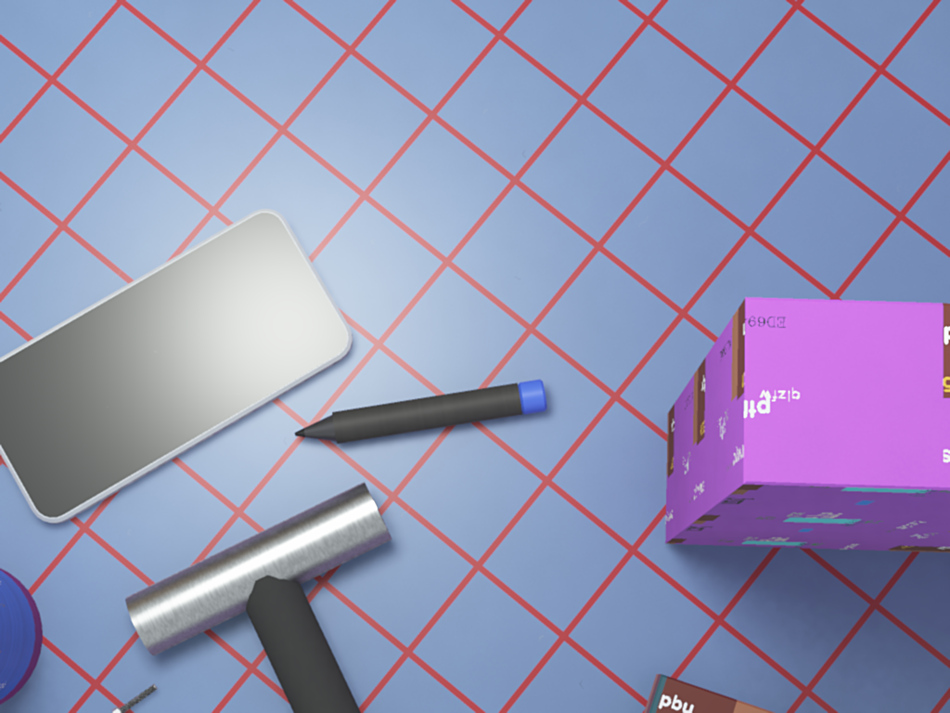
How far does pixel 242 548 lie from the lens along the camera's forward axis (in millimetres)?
856

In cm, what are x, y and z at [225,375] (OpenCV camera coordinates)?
(-10.6, 0.8, 88.1)

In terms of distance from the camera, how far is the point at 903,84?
907 millimetres

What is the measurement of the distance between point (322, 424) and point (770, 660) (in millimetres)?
213

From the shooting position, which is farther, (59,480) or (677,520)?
(59,480)

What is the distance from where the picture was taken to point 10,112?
2.979ft

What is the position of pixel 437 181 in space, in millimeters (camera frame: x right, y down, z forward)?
(-16, -76, 902)

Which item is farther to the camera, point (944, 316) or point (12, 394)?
point (12, 394)

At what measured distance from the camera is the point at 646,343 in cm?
89.0

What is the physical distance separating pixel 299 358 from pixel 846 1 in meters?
0.288

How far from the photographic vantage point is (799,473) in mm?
606

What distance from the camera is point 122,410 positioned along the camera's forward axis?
0.879 meters

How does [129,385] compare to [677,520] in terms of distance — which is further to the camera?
[129,385]

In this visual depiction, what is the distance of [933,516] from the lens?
0.698 metres

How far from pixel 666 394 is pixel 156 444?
0.218m

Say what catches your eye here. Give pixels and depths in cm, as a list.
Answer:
- hammer (271, 595): 85.0 cm
- bolt (135, 700): 86.5 cm

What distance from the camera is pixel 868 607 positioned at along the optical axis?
87.2cm

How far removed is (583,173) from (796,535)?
0.640ft
